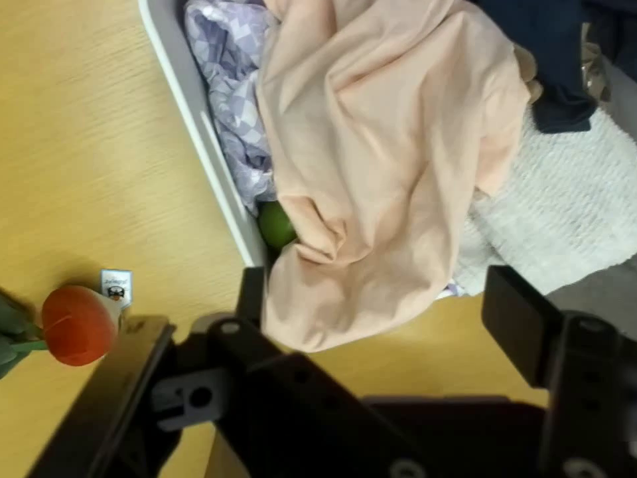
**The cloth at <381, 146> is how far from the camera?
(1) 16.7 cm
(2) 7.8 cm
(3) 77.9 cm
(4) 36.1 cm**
4

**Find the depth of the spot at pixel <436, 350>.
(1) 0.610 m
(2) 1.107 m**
1

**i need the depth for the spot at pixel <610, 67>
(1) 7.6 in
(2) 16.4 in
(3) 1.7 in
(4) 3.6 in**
2

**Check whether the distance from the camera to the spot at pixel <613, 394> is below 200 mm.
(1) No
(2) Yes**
2

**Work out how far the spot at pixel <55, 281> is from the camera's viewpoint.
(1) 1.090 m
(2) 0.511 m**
2

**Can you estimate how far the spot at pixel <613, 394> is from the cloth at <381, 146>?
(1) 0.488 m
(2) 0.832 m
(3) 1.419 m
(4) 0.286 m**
4

